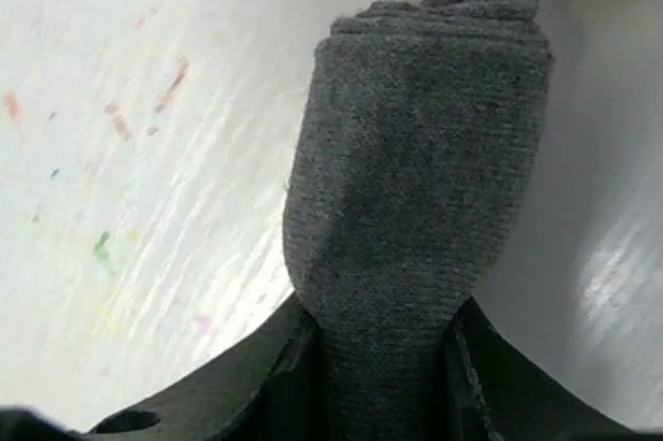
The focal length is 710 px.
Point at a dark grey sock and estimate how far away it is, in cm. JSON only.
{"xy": [429, 90], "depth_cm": 10.8}
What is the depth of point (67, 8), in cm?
15.7
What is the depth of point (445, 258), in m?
0.114
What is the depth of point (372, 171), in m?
0.110
